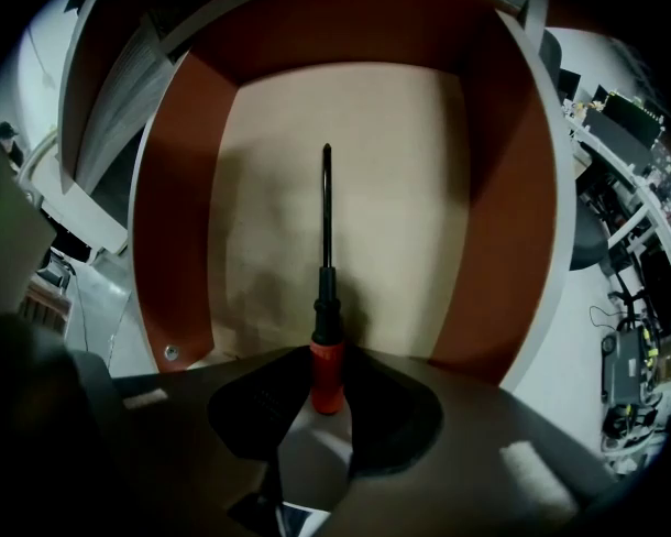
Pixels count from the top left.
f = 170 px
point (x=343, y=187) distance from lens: 9 cm
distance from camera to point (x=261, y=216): 10 cm
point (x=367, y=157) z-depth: 8 cm
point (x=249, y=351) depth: 12 cm
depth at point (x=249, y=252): 10 cm
